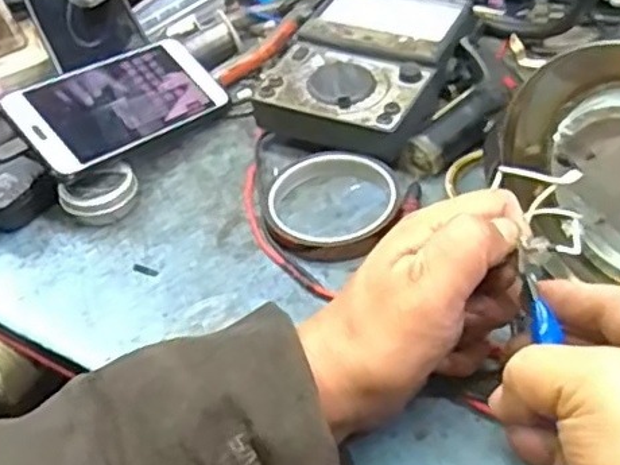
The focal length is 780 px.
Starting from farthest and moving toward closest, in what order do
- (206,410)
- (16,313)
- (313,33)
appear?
(313,33), (16,313), (206,410)

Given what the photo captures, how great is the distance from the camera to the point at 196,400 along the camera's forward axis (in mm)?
331

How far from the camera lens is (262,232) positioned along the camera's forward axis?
1.662 ft

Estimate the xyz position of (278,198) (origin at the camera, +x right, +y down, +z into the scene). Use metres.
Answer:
(-0.021, -0.023, 0.524)

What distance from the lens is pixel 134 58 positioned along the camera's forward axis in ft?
1.918

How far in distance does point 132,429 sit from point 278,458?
6.4cm

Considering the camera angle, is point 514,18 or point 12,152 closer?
point 12,152

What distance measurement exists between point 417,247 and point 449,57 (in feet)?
0.907

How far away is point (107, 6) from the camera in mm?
663

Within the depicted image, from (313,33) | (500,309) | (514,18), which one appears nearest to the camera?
(500,309)

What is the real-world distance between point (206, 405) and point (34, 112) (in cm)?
28.5

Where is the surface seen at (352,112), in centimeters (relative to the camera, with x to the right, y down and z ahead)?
(2.9, -8.1, 51.9)

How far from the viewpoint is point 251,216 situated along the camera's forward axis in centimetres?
51.9

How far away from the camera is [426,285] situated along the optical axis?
0.335m

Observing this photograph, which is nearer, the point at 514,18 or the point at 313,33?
the point at 313,33

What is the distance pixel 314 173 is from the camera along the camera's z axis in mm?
538

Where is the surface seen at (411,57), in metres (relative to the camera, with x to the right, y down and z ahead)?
(0.073, -0.126, 0.552)

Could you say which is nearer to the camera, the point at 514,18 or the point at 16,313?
the point at 16,313

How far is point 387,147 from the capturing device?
528 millimetres

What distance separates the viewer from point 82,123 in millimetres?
546

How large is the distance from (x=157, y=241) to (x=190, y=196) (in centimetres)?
4.6

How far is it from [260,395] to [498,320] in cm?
12.2

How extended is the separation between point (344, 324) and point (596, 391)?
0.121 metres
